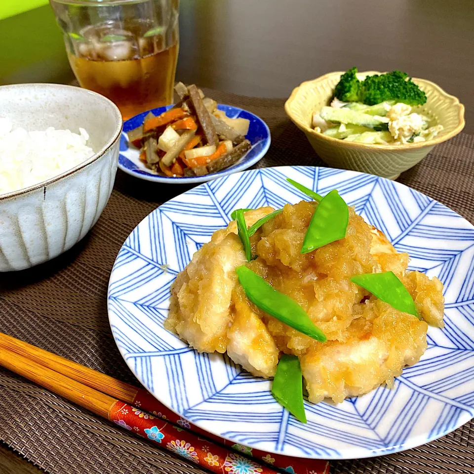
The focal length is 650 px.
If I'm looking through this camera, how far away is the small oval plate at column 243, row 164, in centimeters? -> 44.0 centimeters
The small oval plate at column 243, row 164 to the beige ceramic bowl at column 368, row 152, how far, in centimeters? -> 8.3 centimeters
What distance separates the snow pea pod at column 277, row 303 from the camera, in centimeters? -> 31.5 centimeters
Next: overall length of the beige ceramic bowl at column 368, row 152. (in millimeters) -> 114 millimeters
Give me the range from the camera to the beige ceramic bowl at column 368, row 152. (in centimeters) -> 41.9 centimeters
